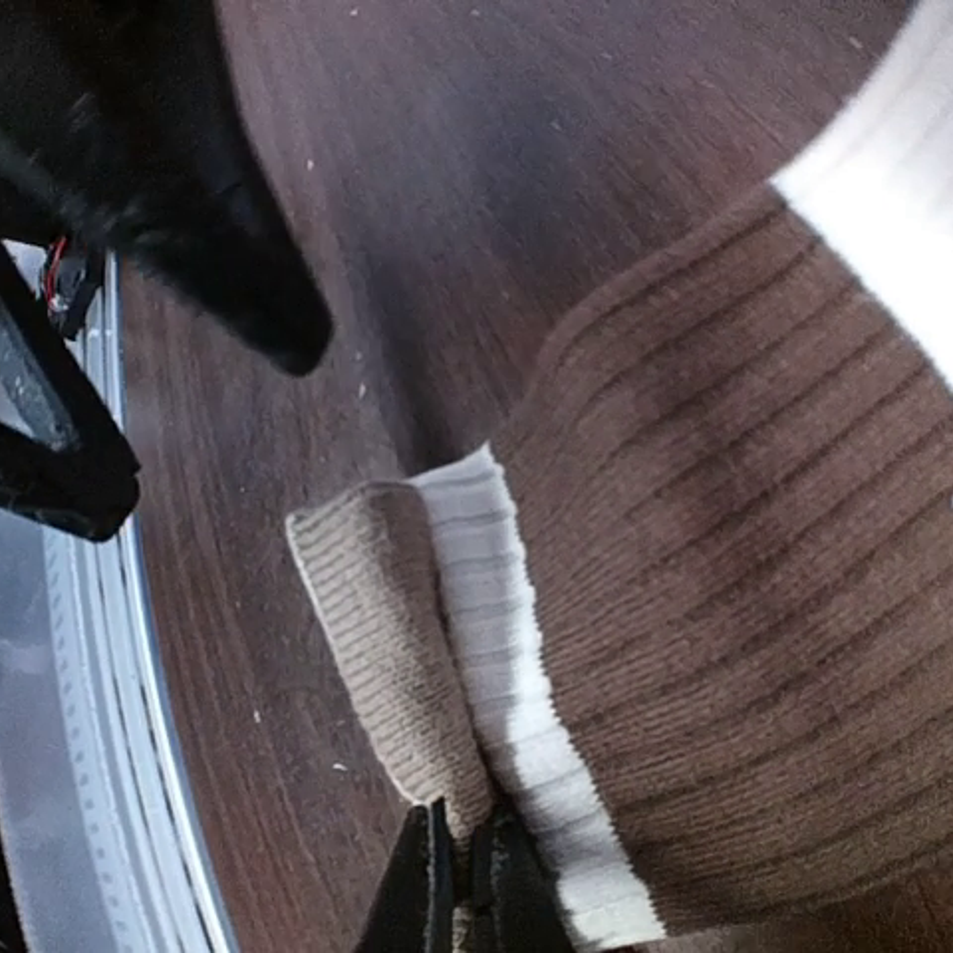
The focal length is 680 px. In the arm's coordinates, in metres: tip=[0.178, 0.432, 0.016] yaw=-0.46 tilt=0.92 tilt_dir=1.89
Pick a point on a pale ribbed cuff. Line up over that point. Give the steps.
Pale ribbed cuff: pixel (487, 590)
Where the gripper would land: (488, 823)
Error right in the picture ≈ 0.005 m
Error up in the picture ≈ 0.037 m
Picture right, in the arm's axes = (cos(yaw), sin(yaw)) = (cos(-0.46), sin(-0.46)) = (0.896, -0.444)
Picture up, in the arm's axes = (-sin(yaw), cos(yaw)) = (0.444, 0.896)
Move = error right · picture right + error up · picture up = 0.005 · (0.896, -0.444) + 0.037 · (0.444, 0.896) = (0.021, 0.031) m
Goal = tip + move = (0.178, 0.432) + (0.021, 0.031) = (0.199, 0.463) m
Distance to move = √(0.021² + 0.031²) = 0.037 m
Lined up already (within 0.02 m)? 0.037 ≥ 0.02, so no
